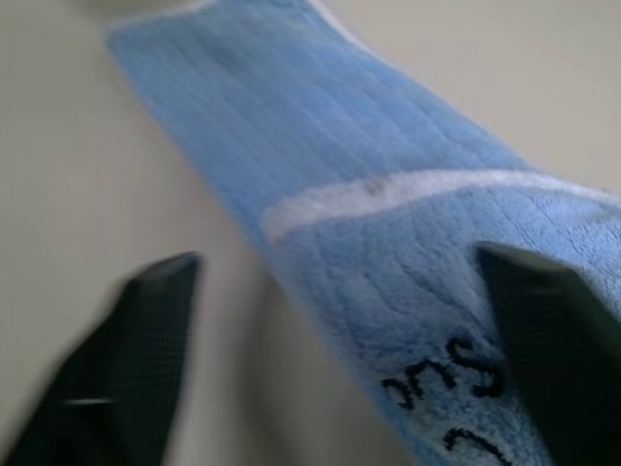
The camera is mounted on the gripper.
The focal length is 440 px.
Input: Tell me if pixel (300, 395) is farther away than pixel (247, 92). Return a boolean.
Output: false
Input: Taking depth into account, what's the distance between pixel (540, 289) and pixel (300, 395)?
Output: Taking depth into account, pixel (540, 289) and pixel (300, 395) are 72 millimetres apart.
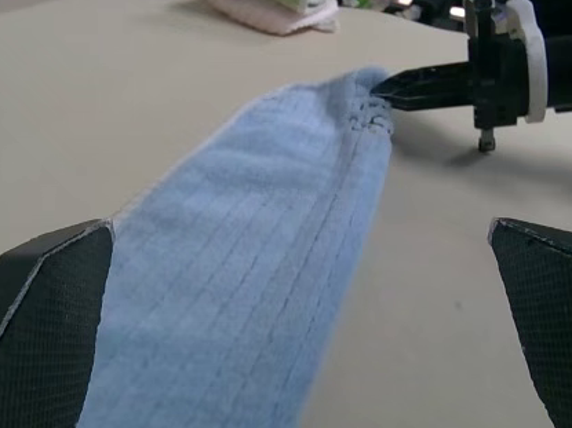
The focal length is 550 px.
Input: Tell me if pixel (368, 282) is farther away than pixel (219, 29). Return a boolean.
Output: false
Input: Taking depth into account, what's the distance between pixel (168, 142) and pixel (261, 22)?
Output: Taking depth into account, pixel (168, 142) and pixel (261, 22) are 321 millimetres apart.
